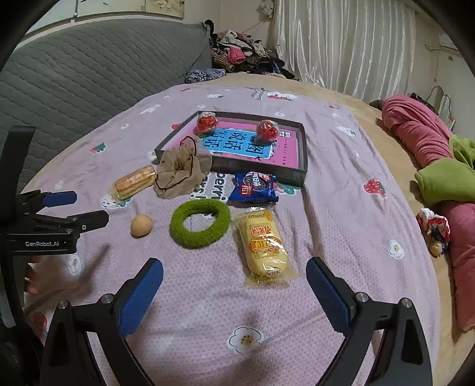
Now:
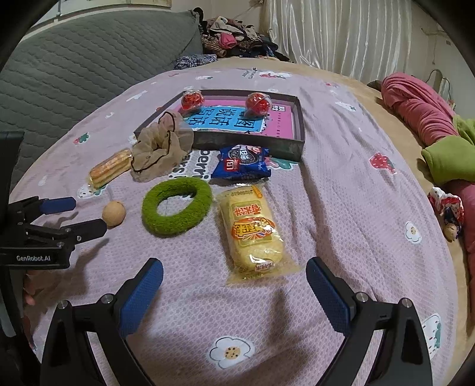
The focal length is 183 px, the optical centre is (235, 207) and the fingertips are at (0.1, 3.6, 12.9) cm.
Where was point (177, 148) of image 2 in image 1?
[198, 170]
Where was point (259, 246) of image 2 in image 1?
[269, 257]
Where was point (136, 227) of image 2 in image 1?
[164, 239]
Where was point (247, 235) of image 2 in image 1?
[261, 249]
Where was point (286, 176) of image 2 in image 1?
[290, 200]
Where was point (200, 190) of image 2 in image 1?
[222, 211]
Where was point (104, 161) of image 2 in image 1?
[128, 176]
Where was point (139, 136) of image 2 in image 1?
[162, 156]
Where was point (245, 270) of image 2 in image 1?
[259, 276]
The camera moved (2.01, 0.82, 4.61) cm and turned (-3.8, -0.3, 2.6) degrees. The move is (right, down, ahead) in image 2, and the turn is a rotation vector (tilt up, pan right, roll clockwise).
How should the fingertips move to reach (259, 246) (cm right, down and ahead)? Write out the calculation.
Same point in image 1: (269, 257)
Lens distortion: too large to triangulate
Depth by eye ≈ 13.7 cm
Right of the camera = (x - centre x) * depth / focal length = (259 - 235) * 13.7 / 183 = 1.8 cm
Down from the camera = (y - centre y) * depth / focal length = (246 - 207) * 13.7 / 183 = 2.9 cm
From the fingertips = (right, down, depth) - fingertips = (1.8, 2.9, 13.7) - (0.1, 3.6, 12.9) = (1.7, -0.7, 0.8) cm
Would the fingertips close on that exact spot? maybe
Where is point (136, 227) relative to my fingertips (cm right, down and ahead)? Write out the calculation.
Same point in image 1: (164, 239)
Lens distortion: too large to triangulate
Depth by eye ≈ 17.9 cm
Right of the camera ≈ -11.0 cm
Down from the camera ≈ 2.2 cm
From the fingertips = (right, down, depth) - fingertips = (-11.0, 2.2, 17.9) - (0.1, 3.6, 12.9) = (-11.1, -1.4, 5.0) cm
Would the fingertips close on that exact spot? no
